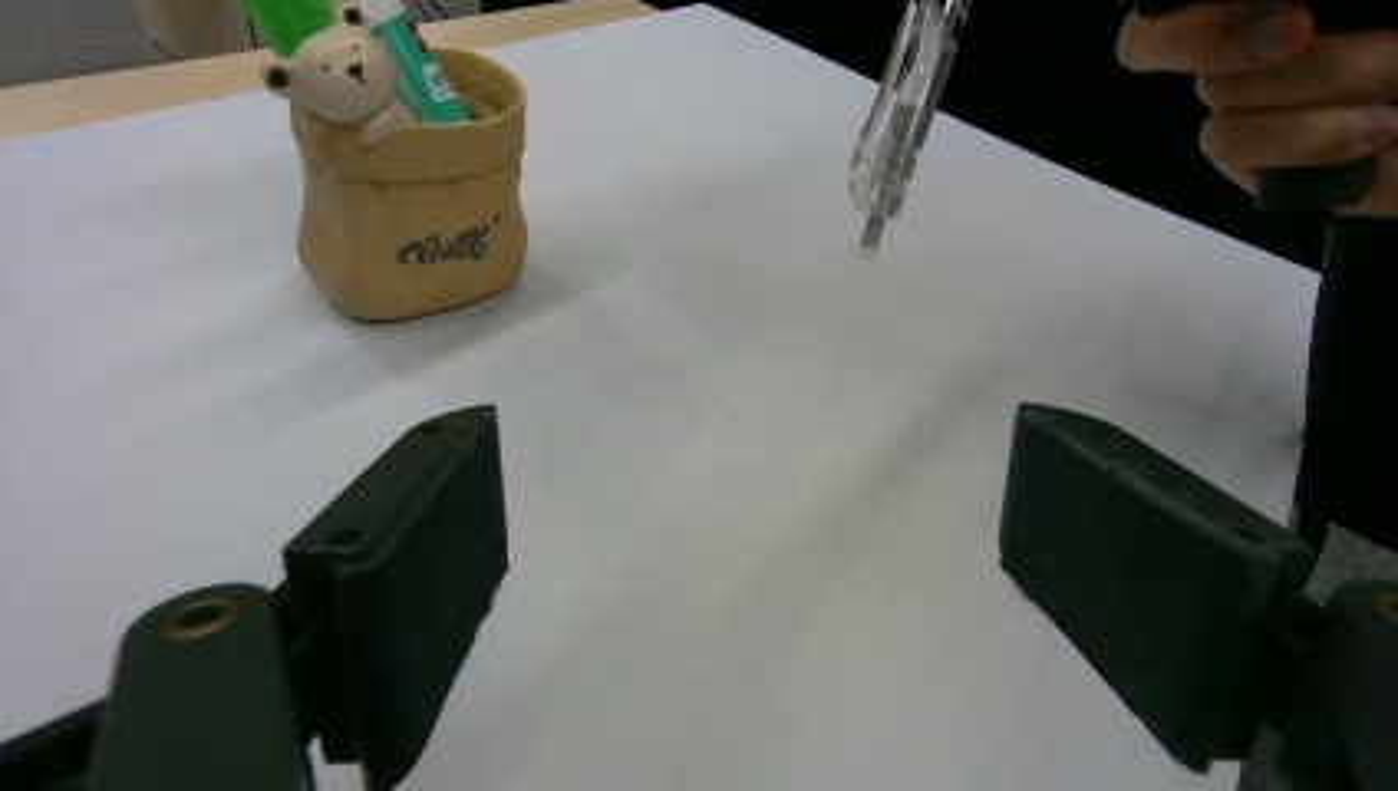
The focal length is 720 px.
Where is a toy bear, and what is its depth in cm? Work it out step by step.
Position in the image: (337, 74)
Endpoints: (311, 114), (388, 53)
Apparent span = sqrt((388 - 311)^2 + (114 - 53)^2) = 98 px
Physical span: about 2.9 cm
Depth = focal length * physical span / apparent span = 720 * 2.9 / 98 = 21.3 cm
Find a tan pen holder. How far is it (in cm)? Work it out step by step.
Position in the image: (413, 232)
Endpoints: (306, 187), (517, 182)
Apparent span = sqrt((517 - 306)^2 + (187 - 182)^2) = 211 px
Physical span: about 7.0 cm
Depth = focal length * physical span / apparent span = 720 * 7.0 / 211 = 23.9 cm
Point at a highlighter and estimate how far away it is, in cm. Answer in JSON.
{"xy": [430, 97], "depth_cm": 24.9}
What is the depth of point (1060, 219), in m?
0.431
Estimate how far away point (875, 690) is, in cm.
20.0
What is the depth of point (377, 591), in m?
0.065
